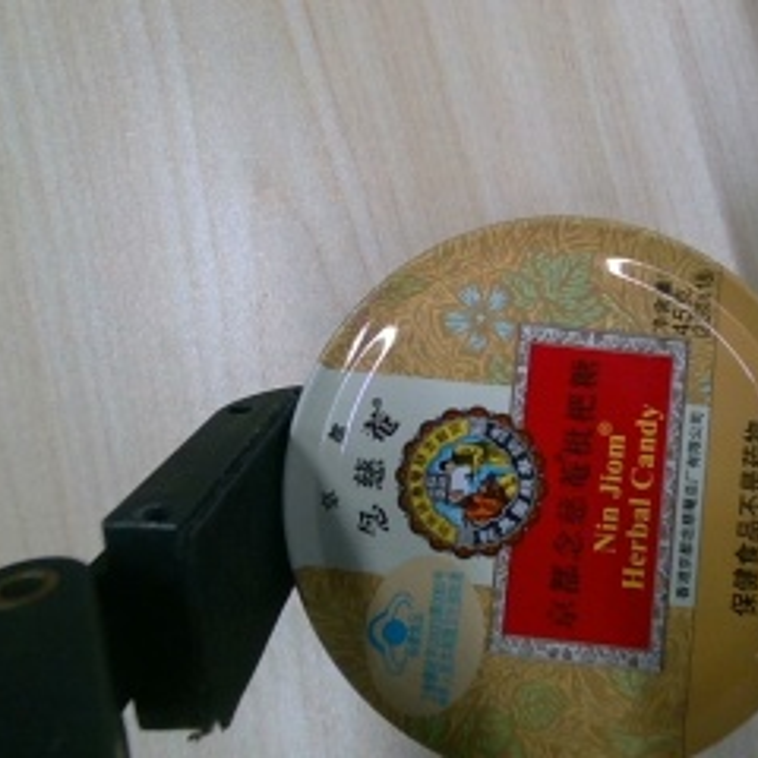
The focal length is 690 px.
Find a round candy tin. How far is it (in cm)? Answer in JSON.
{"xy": [563, 497], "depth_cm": 8.0}
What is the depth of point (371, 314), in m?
0.083
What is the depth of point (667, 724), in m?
0.079
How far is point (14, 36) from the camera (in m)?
0.130
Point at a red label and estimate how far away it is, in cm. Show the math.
Position in the image: (582, 589)
Edges: (576, 643), (605, 351)
Size in the image = sqrt((605 - 576)^2 + (643 - 351)^2) = 293 px
True size: about 3.4 cm
Distance = focal length * true size / size in the image = 690 * 3.4 / 293 = 8.0 cm
